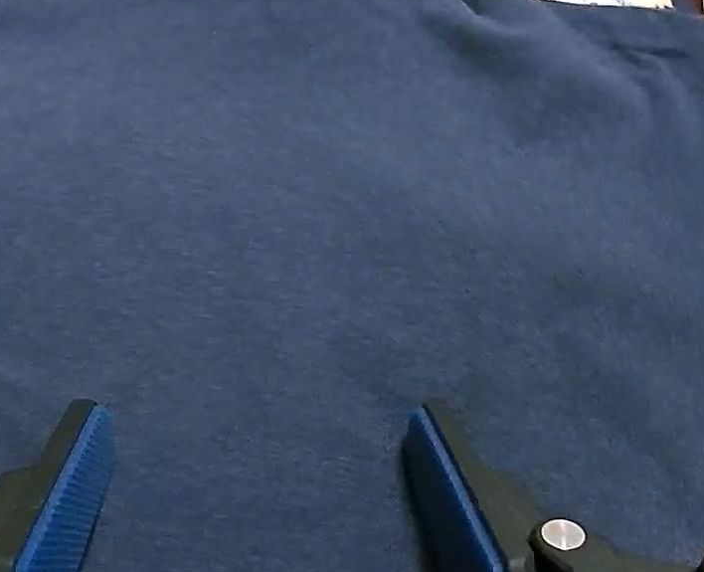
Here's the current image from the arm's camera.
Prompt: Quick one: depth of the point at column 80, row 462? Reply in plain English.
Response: The point at column 80, row 462 sits about 3.7 inches away.

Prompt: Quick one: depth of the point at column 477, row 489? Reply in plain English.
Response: The point at column 477, row 489 sits about 3.6 inches away.

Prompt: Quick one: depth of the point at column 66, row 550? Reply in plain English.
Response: The point at column 66, row 550 sits about 3.2 inches away.

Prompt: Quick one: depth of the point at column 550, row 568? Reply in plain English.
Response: The point at column 550, row 568 sits about 2.9 inches away.

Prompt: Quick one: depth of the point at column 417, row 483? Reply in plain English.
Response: The point at column 417, row 483 sits about 4.3 inches away.

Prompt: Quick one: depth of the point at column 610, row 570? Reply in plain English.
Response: The point at column 610, row 570 sits about 2.8 inches away.

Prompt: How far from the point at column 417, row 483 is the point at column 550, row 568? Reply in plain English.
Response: It comes to 1.5 inches.

